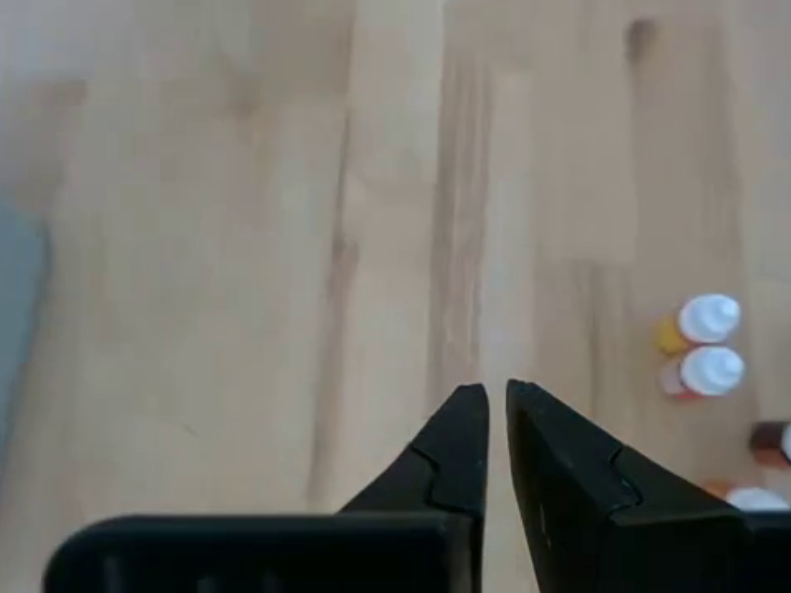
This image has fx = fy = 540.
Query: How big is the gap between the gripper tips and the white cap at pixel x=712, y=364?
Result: The white cap at pixel x=712, y=364 is 11.6 cm away.
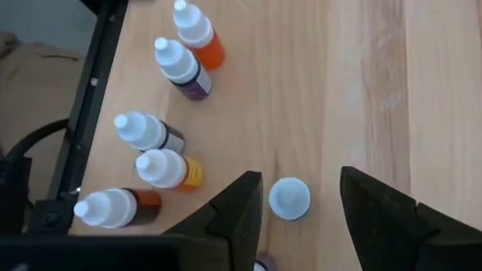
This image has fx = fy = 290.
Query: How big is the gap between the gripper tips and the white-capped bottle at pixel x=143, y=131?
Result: The white-capped bottle at pixel x=143, y=131 is 7.3 cm away.
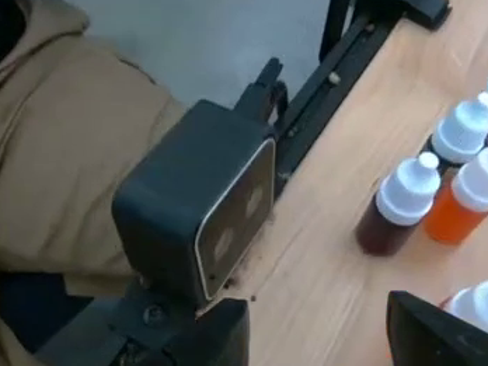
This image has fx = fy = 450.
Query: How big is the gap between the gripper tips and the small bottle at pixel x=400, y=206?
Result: The small bottle at pixel x=400, y=206 is 5.3 cm away.
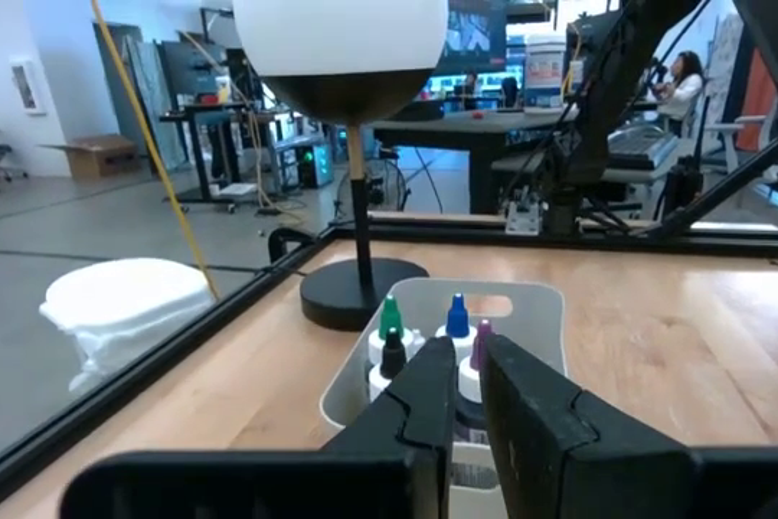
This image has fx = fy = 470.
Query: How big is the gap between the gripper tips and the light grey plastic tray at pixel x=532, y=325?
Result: The light grey plastic tray at pixel x=532, y=325 is 29.1 cm away.
